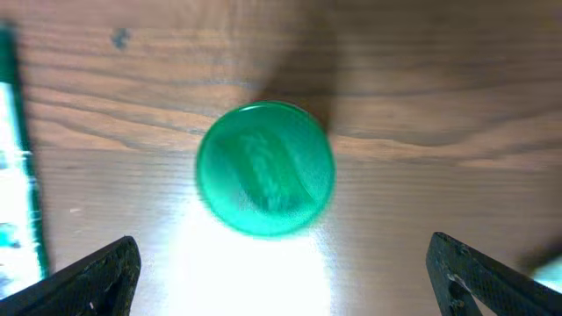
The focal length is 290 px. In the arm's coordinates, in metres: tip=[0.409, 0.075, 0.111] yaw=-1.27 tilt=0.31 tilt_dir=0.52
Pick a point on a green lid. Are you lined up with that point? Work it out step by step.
Green lid: pixel (264, 154)
Spot straight below the gripper: (284, 220)
Error right in the picture ≈ -0.008 m
Error up in the picture ≈ 0.031 m
Picture right, in the arm's axes = (cos(yaw), sin(yaw)) = (cos(-1.27), sin(-1.27)) = (0.296, -0.955)
Picture up, in the arm's axes = (-sin(yaw), cos(yaw)) = (0.955, 0.296)
Move = error right * picture right + error up * picture up = -0.008 * (0.296, -0.955) + 0.031 * (0.955, 0.296) = (0.027, 0.017) m
New position = tip + move = (0.409, 0.075) + (0.027, 0.017) = (0.436, 0.092) m
Distance to move = sqrt(0.027^2 + 0.017^2) = 0.032 m
Lined up (within 0.02 m)? 0.032 >= 0.02, so no
